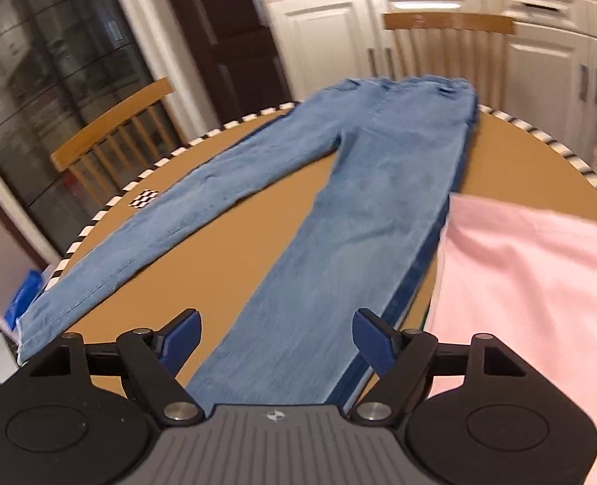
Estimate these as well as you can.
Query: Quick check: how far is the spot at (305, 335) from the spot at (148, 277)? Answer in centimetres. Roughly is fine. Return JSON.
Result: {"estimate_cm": 24}
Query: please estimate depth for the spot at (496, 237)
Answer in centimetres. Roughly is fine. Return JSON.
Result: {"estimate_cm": 20}
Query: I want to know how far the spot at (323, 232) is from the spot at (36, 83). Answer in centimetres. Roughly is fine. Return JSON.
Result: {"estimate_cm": 199}
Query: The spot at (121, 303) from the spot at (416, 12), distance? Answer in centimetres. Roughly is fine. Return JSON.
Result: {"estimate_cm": 115}
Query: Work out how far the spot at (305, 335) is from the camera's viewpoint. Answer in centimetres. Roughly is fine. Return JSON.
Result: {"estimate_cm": 28}
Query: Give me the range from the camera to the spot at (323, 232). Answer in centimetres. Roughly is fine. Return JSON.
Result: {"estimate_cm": 37}
